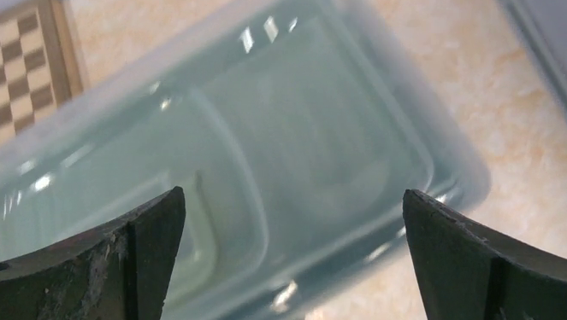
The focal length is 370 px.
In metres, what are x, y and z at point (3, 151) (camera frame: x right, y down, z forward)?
(-0.358, -0.012, 0.489)

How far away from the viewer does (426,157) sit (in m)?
0.398

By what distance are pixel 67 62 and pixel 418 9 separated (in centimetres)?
46.1

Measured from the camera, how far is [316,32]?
1.481ft

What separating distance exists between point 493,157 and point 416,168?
0.082 m

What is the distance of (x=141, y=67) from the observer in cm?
49.8

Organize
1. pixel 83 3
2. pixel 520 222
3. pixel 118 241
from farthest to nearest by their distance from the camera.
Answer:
pixel 83 3
pixel 520 222
pixel 118 241

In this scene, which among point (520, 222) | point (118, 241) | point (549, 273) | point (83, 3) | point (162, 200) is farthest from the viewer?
point (83, 3)

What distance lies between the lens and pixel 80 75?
0.513 m

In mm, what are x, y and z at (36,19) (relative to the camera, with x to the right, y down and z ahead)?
(-341, -196, 517)

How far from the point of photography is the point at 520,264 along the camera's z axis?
73 mm

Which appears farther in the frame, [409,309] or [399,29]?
[399,29]

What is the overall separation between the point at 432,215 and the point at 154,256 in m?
0.089

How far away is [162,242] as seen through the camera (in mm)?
126

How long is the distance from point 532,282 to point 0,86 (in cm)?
62.7

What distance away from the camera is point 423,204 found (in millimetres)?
123

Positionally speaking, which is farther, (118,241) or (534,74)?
(534,74)

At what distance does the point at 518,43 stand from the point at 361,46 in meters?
0.177

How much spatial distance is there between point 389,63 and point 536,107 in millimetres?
166

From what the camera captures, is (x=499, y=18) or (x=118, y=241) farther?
(x=499, y=18)

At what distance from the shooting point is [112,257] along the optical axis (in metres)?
0.094

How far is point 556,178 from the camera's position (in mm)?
366

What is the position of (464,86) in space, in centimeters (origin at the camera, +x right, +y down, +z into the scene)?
(20.5, -8.3, 40.3)
